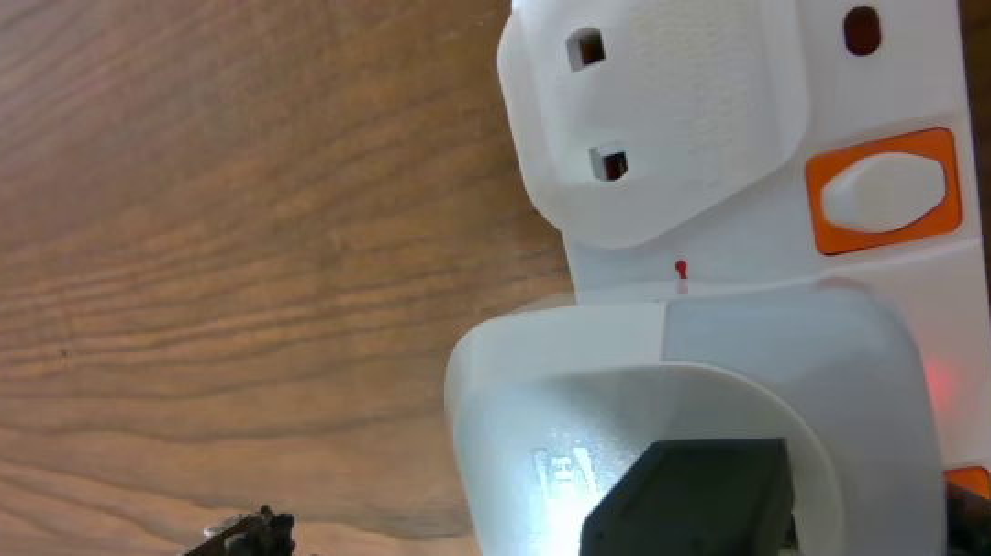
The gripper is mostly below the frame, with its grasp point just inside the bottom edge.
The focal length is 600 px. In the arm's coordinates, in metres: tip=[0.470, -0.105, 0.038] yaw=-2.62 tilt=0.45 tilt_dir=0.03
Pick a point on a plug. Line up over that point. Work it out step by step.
Plug: pixel (657, 103)
Where the gripper would land: (563, 546)
Error right in the image ≈ 0.008 m
Error up in the image ≈ 0.068 m
Image right, in the arm's axes = (cos(yaw), sin(yaw)) = (cos(-2.62), sin(-2.62)) = (-0.867, -0.498)
Image up, in the arm's axes = (-sin(yaw), cos(yaw)) = (0.498, -0.867)
Move = error right · image right + error up · image up = 0.008 · (-0.867, -0.498) + 0.068 · (0.498, -0.867) = (0.027, -0.063) m
New position = tip + move = (0.470, -0.105) + (0.027, -0.063) = (0.497, -0.168) m
Distance to move = √(0.027² + (-0.063)²) = 0.069 m
Lined up already (within 0.02 m)? 0.069 ≥ 0.02, so no
